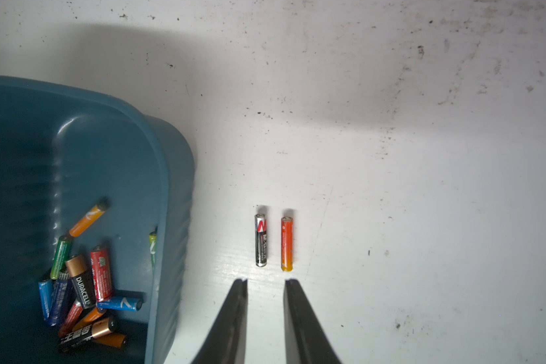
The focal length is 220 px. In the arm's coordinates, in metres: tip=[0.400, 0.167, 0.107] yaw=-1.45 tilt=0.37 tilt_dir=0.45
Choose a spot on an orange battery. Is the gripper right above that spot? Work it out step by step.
Orange battery: at (286, 245)
Going straight down, the gripper lands at: (274, 215)
Offset right in the image ≈ 0.010 m
Offset up in the image ≈ -0.021 m
Image right, in the arm's axes = (cos(yaw), sin(yaw)) = (cos(-1.45), sin(-1.45)) = (0.121, -0.993)
Image up, in the arm's axes = (-sin(yaw), cos(yaw)) = (0.993, 0.121)
Move = offset right · image right + offset up · image up = 0.010 · (0.121, -0.993) + (-0.021) · (0.993, 0.121) = (-0.020, -0.012) m
Target = tip + move = (0.400, 0.167) + (-0.020, -0.012) = (0.380, 0.155) m
Length of the move = √((-0.020)² + (-0.012)²) = 0.023 m
Lined up (within 0.02 m)? 0.023 ≥ 0.02, so no
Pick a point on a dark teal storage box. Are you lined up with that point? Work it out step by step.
Dark teal storage box: at (11, 141)
Going straight down, the gripper lands at: (274, 215)
Offset right in the image ≈ -0.215 m
Offset up in the image ≈ 0.058 m
Image right, in the arm's axes = (cos(yaw), sin(yaw)) = (cos(-1.45), sin(-1.45)) = (0.121, -0.993)
Image up, in the arm's axes = (-sin(yaw), cos(yaw)) = (0.993, 0.121)
Move = offset right · image right + offset up · image up = -0.215 · (0.121, -0.993) + 0.058 · (0.993, 0.121) = (0.032, 0.221) m
Target = tip + move = (0.400, 0.167) + (0.032, 0.221) = (0.432, 0.388) m
Length of the move = √(0.032² + 0.221²) = 0.223 m
Lined up (within 0.02 m)? 0.223 ≥ 0.02, so no
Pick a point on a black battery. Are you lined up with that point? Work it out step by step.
Black battery: at (261, 239)
Going straight down, the gripper lands at: (274, 215)
Offset right in the image ≈ -0.010 m
Offset up in the image ≈ -0.019 m
Image right, in the arm's axes = (cos(yaw), sin(yaw)) = (cos(-1.45), sin(-1.45)) = (0.121, -0.993)
Image up, in the arm's axes = (-sin(yaw), cos(yaw)) = (0.993, 0.121)
Move = offset right · image right + offset up · image up = -0.010 · (0.121, -0.993) + (-0.019) · (0.993, 0.121) = (-0.020, 0.008) m
Target = tip + move = (0.400, 0.167) + (-0.020, 0.008) = (0.380, 0.175) m
Length of the move = √((-0.020)² + 0.008²) = 0.022 m
Lined up (within 0.02 m)? 0.022 ≥ 0.02, so no
